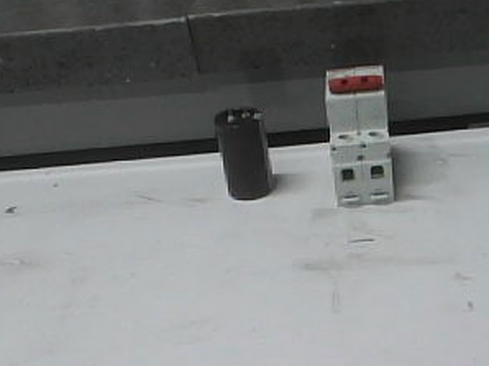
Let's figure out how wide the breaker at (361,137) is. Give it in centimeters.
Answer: About 4 centimeters.
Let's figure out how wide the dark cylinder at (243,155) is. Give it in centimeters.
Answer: About 3 centimeters.
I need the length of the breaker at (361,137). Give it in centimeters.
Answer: About 8 centimeters.
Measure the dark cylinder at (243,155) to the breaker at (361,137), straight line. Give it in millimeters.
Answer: About 76 millimeters.
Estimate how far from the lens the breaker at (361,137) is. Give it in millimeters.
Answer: About 469 millimeters.
